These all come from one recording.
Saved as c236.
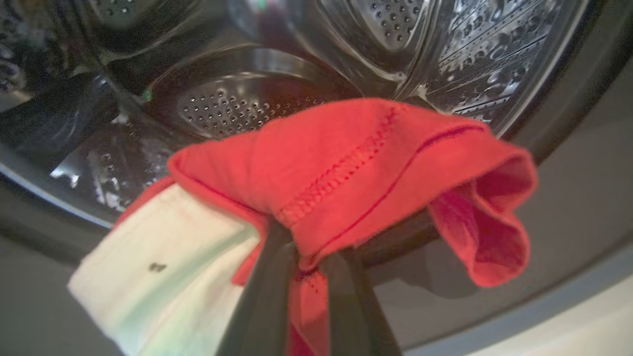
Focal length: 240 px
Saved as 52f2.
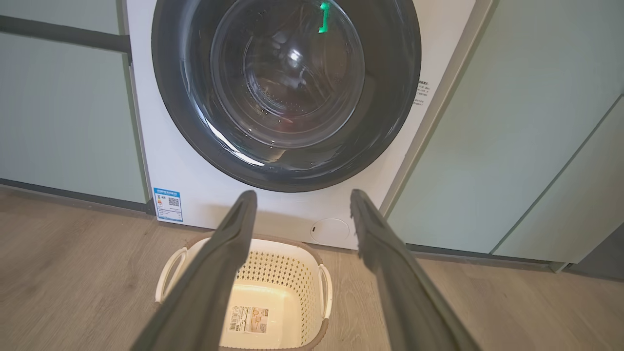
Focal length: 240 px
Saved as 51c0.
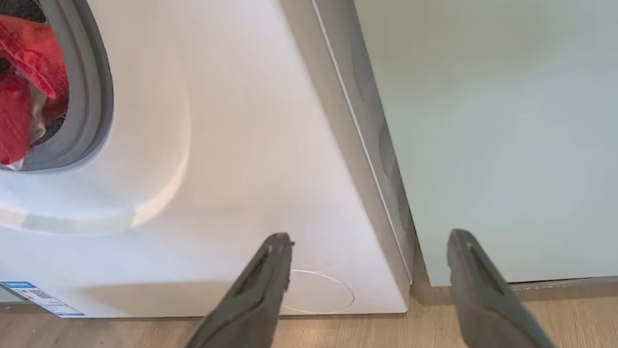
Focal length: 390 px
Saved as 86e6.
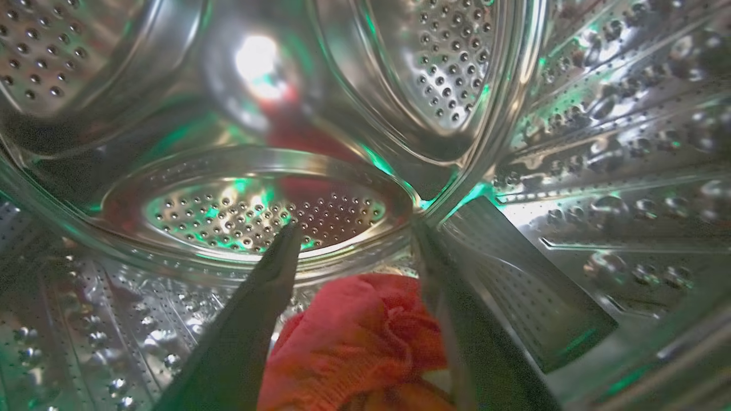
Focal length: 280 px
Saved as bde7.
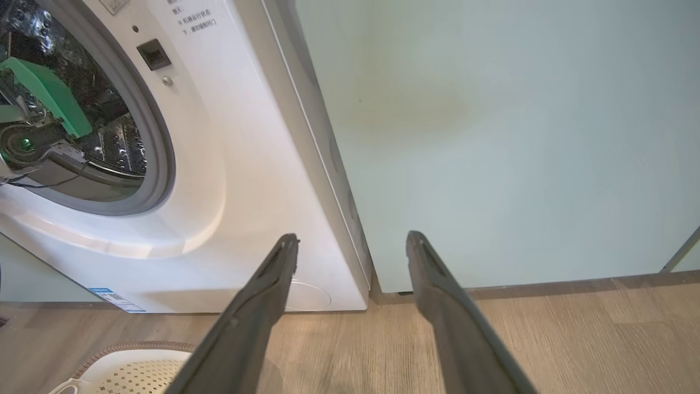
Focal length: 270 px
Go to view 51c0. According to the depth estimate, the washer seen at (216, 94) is 27.5 cm from the camera.
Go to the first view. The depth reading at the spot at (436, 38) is 33.6 cm.
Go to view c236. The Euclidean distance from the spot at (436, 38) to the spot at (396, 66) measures 6.4 cm.
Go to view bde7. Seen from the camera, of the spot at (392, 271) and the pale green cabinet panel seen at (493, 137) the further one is the spot at (392, 271).
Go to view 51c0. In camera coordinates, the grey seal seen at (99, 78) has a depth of 31.4 cm.
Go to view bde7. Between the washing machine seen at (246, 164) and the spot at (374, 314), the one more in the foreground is the washing machine seen at (246, 164).
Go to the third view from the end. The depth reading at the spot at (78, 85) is 32.1 cm.
